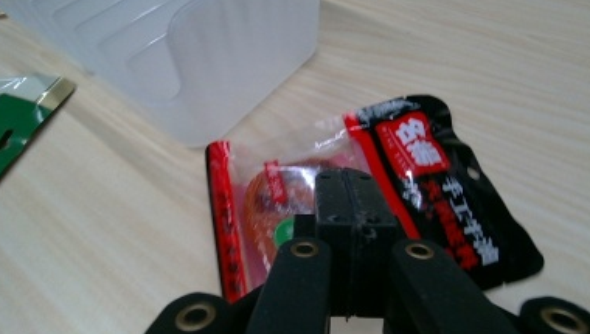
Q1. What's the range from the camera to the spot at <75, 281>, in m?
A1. 0.177 meters

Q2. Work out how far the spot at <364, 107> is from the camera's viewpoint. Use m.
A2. 0.205 meters

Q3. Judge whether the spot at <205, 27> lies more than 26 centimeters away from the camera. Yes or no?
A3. no

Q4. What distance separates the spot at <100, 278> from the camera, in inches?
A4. 6.9 inches

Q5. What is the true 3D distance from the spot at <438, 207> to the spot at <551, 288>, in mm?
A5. 60 millimeters

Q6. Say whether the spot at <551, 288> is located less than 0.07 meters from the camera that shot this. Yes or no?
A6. no

